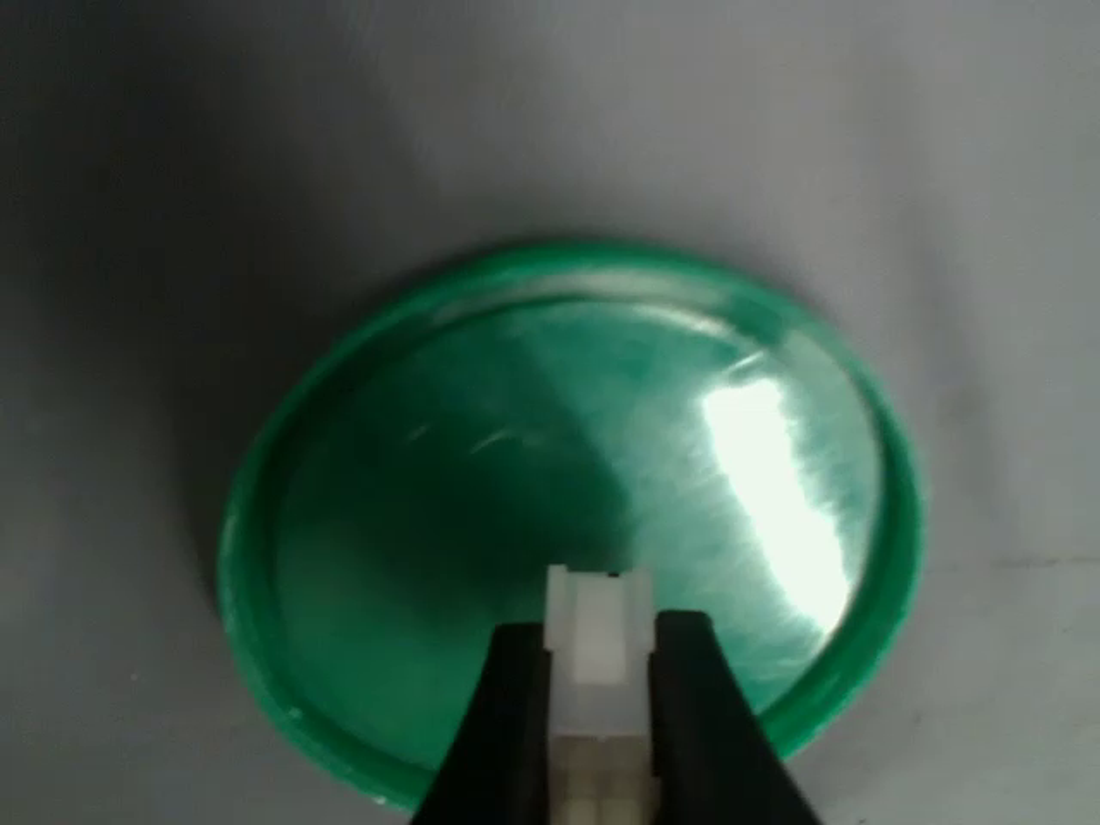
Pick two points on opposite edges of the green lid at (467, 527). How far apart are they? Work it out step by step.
Actual span ≈ 8.2 cm
Endpoints: (218, 562), (913, 467)
Span in the image = √((913 - 218)² + (562 - 467)²) = 701 px
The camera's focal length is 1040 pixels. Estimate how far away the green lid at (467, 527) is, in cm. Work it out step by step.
Distance = focal length × actual span / span in the image = 1040 × 8.2 / 701 = 12.2 cm
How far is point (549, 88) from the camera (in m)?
0.103
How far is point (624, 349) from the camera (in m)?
0.115
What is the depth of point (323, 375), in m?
0.112
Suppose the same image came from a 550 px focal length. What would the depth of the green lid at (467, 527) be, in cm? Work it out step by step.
Distance = focal length × actual span / span in the image = 550 × 8.2 / 701 = 6.4 cm
